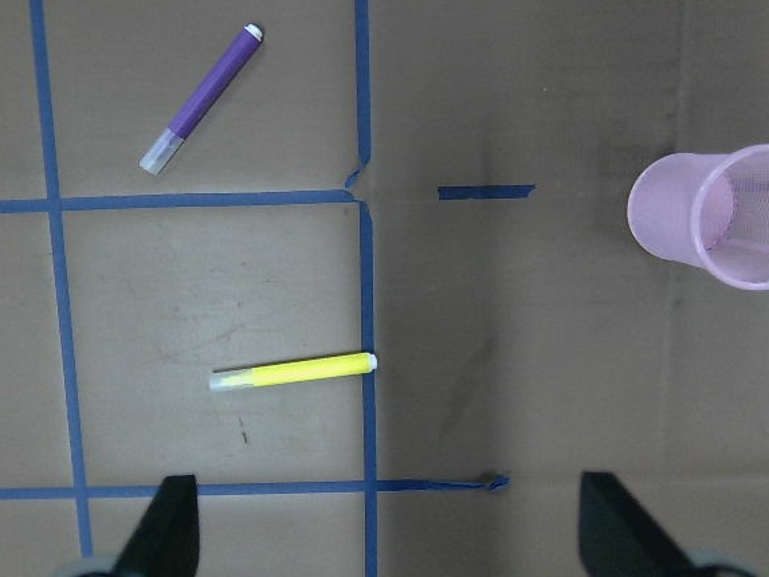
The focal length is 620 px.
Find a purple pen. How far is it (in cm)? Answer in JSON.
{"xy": [248, 39], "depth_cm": 45.1}
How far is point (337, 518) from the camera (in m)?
0.52
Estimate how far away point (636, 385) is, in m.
0.50
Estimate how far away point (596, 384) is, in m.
0.50
